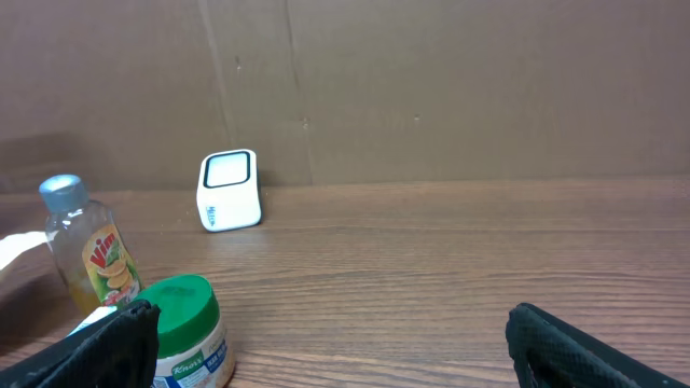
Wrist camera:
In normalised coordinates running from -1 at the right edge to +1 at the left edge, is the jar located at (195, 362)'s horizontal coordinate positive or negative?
positive

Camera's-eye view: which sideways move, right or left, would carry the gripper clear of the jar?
right

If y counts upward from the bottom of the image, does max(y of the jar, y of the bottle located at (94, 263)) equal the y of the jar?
no

